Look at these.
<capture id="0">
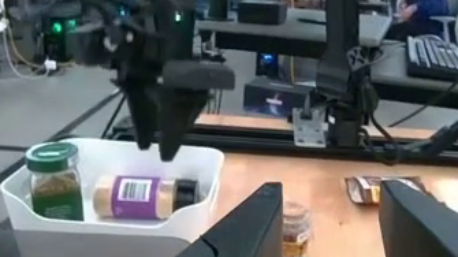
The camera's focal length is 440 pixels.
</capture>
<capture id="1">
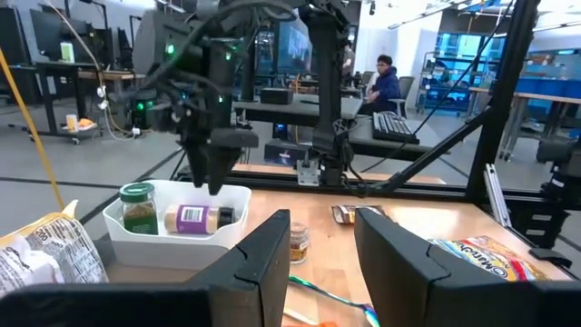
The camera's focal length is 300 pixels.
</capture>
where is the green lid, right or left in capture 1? left
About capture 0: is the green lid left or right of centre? left
